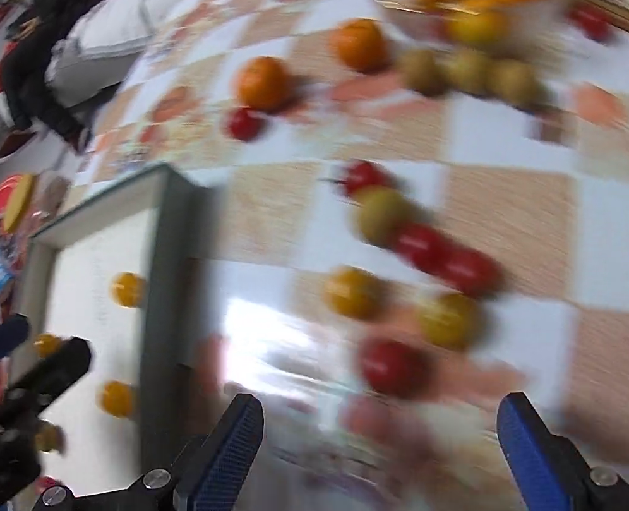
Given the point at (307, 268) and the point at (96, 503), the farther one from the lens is the point at (307, 268).
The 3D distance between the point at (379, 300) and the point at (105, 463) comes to 0.21 meters.
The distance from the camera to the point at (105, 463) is 0.21 meters.
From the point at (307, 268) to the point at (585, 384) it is 0.14 meters.
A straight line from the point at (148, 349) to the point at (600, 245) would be 0.22 meters long.
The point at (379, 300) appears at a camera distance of 0.17 meters.
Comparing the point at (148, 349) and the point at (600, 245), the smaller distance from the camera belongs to the point at (600, 245).
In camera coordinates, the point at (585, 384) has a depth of 0.12 meters.
